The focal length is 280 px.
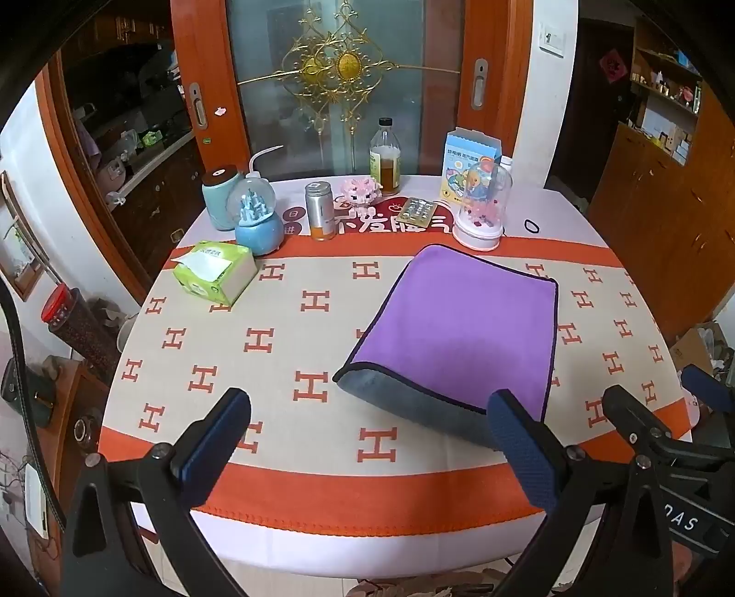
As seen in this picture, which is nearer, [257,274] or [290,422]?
[290,422]

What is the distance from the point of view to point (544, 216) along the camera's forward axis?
0.628 metres

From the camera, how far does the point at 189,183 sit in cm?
149.0

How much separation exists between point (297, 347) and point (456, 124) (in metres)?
0.733

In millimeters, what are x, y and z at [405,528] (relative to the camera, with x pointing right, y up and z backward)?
(45, -245, -248)

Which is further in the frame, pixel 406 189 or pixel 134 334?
pixel 406 189

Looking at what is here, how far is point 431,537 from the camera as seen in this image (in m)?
0.238

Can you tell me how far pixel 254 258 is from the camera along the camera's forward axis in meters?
0.527

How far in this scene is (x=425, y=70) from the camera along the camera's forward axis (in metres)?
0.535

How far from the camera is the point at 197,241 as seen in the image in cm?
58.0

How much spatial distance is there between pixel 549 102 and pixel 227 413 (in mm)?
967

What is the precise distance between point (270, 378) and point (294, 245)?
0.935ft

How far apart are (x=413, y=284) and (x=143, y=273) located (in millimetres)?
1354

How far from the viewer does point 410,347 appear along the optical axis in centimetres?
39.2

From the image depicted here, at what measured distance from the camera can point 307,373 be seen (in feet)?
1.230

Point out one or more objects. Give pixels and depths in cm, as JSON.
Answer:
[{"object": "purple towel", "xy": [464, 322], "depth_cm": 41.6}]

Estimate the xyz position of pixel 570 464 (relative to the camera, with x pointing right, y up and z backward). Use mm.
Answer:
(63, -47, -61)

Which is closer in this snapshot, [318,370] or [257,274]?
[318,370]
